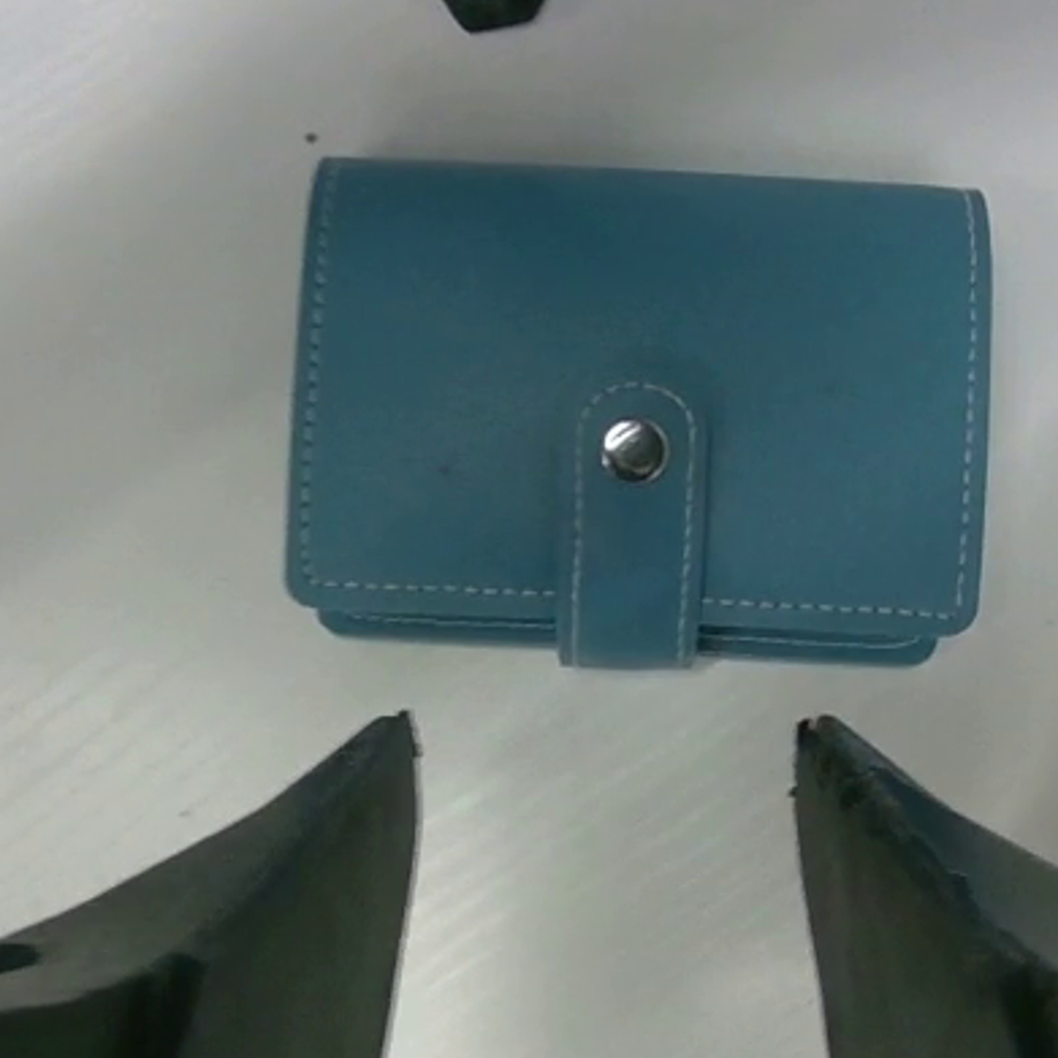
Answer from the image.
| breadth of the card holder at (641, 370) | 102 mm |
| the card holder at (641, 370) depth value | 172 mm |
